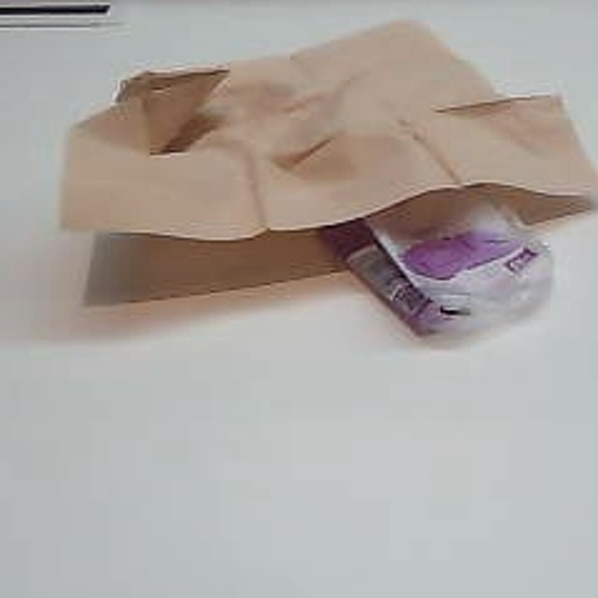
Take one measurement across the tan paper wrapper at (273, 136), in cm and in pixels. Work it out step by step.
Real size: about 19.3 cm
Opposite edges: (66, 162), (560, 101)
Apparent size = sqrt((560 - 66)^2 + (162 - 101)^2) = 498 px
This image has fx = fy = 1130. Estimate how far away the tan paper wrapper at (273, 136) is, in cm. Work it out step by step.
Depth = focal length * real size / apparent size = 1130 * 19.3 / 498 = 43.8 cm
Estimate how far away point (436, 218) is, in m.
0.41
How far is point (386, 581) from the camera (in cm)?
28.5
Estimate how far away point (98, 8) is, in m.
0.64
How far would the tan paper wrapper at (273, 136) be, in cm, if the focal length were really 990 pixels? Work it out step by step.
Depth = focal length * real size / apparent size = 990 * 19.3 / 498 = 38.4 cm
